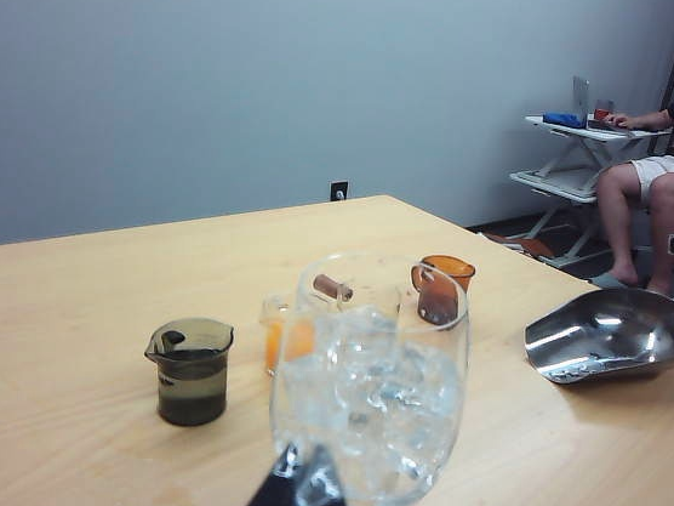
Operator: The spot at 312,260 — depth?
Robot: The depth is 72.6 centimeters.
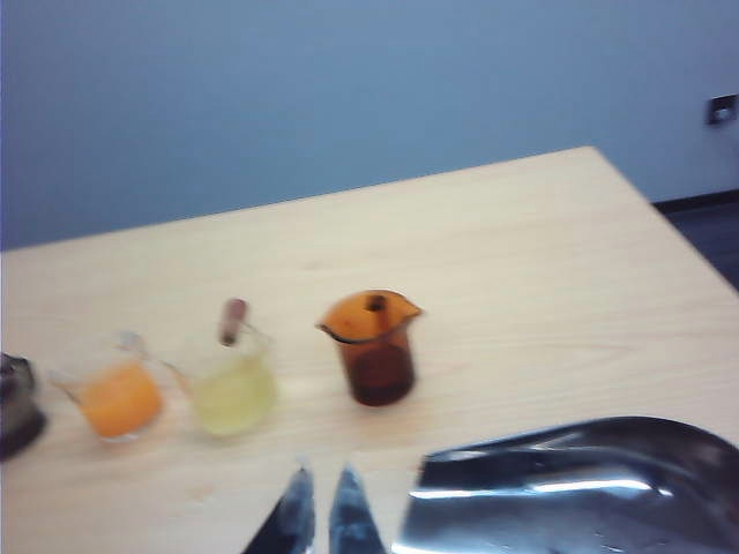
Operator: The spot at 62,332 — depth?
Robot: The depth is 53.2 centimeters.
